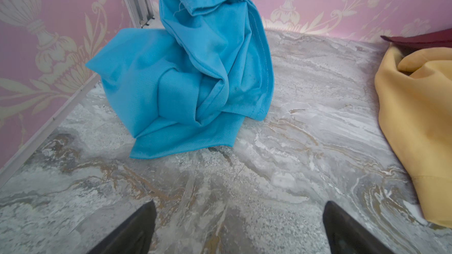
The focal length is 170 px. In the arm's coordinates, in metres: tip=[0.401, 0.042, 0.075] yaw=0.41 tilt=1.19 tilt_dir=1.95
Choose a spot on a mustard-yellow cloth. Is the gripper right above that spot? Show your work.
Mustard-yellow cloth: pixel (434, 121)
Where the gripper would land: (231, 234)
Gap right in the image: about 0.235 m
Gap up in the image: about 0.102 m
Image right, in the arm's axes = (cos(yaw), sin(yaw)) = (cos(0.41), sin(0.41)) = (0.917, 0.399)
Image up, in the arm's axes = (-sin(yaw), cos(yaw)) = (-0.399, 0.917)
Move = gap right * image right + gap up * image up = 0.235 * (0.917, 0.399) + 0.102 * (-0.399, 0.917) = (0.175, 0.187) m
New position = tip + move = (0.401, 0.042) + (0.175, 0.187) = (0.576, 0.229) m
Length of the move = sqrt(0.175^2 + 0.187^2) = 0.256 m
Lined up (within 0.02 m)? 0.256 >= 0.02, so no
